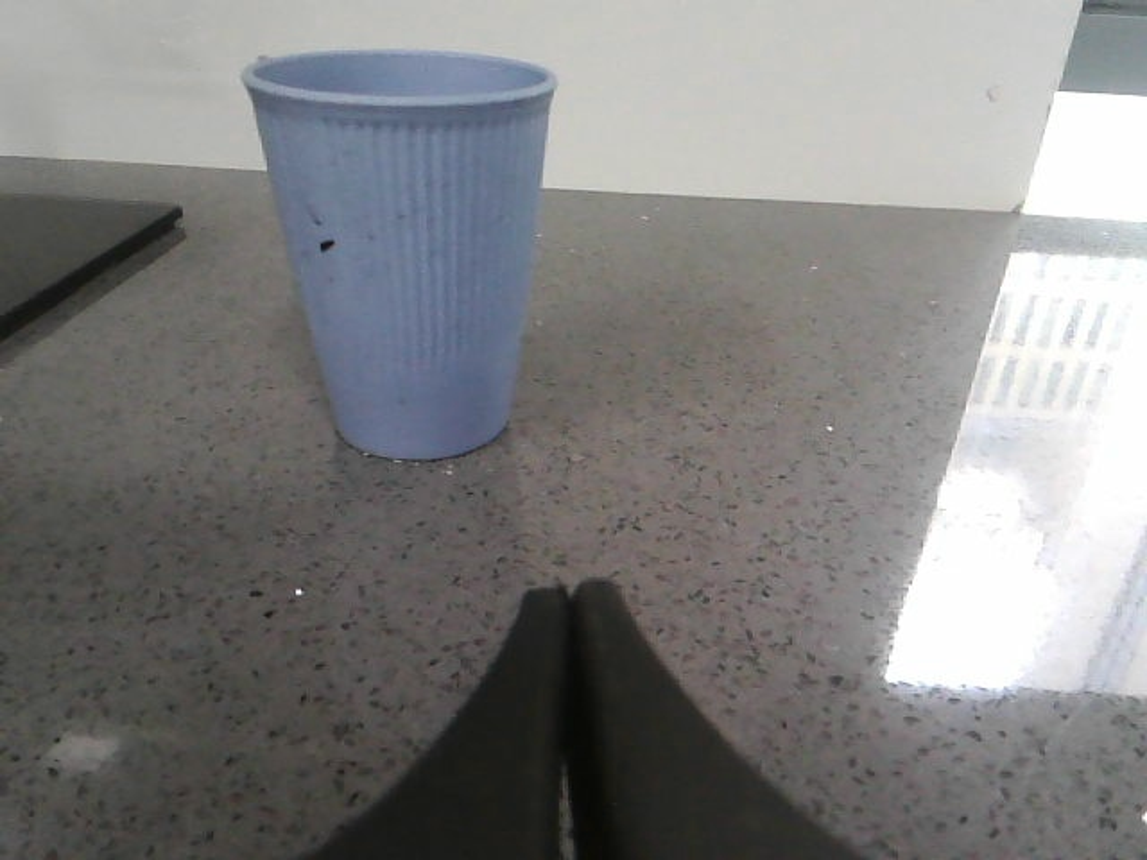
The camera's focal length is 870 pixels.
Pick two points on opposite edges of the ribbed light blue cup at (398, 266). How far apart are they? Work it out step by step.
True size ≈ 12.8 cm
Opposite edges: (398, 51), (398, 459)
Apparent size = 459 − 51 = 408 px
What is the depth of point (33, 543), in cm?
22.9
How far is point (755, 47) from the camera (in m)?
0.51
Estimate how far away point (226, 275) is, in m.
0.41
